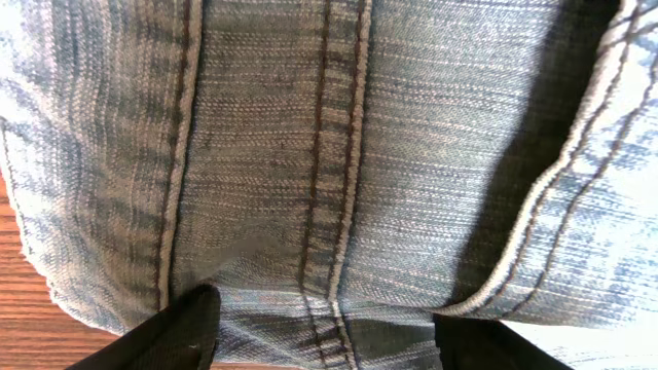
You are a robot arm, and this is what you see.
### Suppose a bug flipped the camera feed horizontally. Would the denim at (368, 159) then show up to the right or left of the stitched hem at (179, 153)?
left

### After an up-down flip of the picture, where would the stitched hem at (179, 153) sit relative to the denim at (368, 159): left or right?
left

